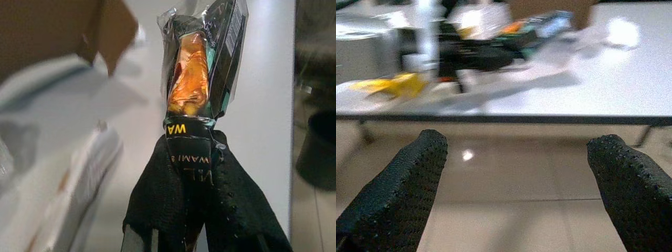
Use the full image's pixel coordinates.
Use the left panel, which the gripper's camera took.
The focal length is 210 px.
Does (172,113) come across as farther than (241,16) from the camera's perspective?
No

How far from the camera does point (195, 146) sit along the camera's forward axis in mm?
70

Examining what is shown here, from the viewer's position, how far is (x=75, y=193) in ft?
0.437

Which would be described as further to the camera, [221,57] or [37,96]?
[37,96]

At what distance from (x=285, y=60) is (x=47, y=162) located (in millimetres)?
263

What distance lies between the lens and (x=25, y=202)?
0.468 feet

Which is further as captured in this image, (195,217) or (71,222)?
(71,222)

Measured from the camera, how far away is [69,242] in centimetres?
11.8

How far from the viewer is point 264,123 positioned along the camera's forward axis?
17.4cm

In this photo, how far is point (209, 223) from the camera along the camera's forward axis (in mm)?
65

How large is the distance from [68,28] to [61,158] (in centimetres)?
13.1

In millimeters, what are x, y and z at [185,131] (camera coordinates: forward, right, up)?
(73, 6, -2)

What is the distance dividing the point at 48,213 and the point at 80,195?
0.022 metres

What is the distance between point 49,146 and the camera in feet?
0.586

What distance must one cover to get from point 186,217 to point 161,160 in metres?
0.019

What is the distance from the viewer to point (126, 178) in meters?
0.145

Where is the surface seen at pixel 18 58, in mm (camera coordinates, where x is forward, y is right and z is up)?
(207, -147, 66)
